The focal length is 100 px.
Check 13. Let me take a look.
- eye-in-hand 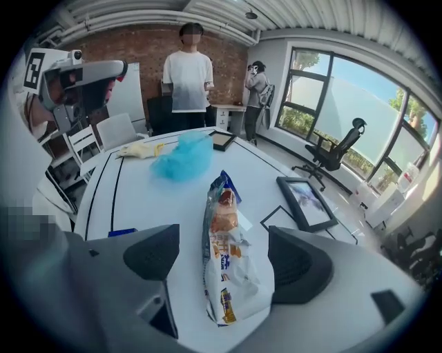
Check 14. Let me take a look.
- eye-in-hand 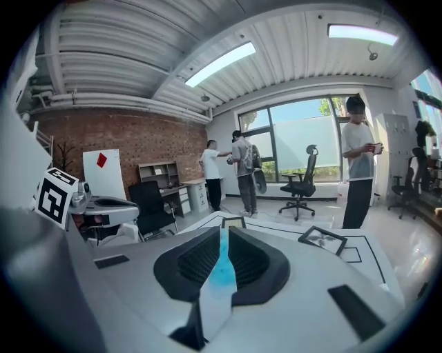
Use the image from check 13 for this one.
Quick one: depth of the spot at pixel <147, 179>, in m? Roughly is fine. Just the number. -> 0.2
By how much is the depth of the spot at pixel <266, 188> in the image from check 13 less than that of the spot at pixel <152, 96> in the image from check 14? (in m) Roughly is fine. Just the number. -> 1.4
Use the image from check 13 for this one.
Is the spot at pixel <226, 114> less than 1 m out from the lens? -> Nope
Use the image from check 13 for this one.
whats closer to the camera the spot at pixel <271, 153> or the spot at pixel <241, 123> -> spot at pixel <271, 153>
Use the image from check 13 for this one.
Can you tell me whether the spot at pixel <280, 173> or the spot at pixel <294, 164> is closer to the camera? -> spot at pixel <280, 173>
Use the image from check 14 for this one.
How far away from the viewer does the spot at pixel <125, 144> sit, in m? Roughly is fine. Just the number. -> 1.6
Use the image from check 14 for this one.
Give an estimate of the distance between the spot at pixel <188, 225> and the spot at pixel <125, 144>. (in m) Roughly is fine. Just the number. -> 2.0
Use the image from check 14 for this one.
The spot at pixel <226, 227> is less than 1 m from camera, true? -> Yep
